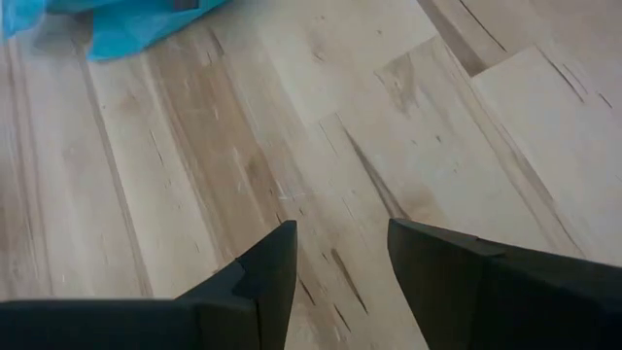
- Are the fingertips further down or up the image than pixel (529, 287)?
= up
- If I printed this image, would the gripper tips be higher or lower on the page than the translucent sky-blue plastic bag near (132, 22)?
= lower
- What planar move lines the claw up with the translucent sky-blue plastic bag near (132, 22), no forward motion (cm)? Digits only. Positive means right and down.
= [-14.6, -8.2]
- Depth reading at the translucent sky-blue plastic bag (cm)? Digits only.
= 23.4
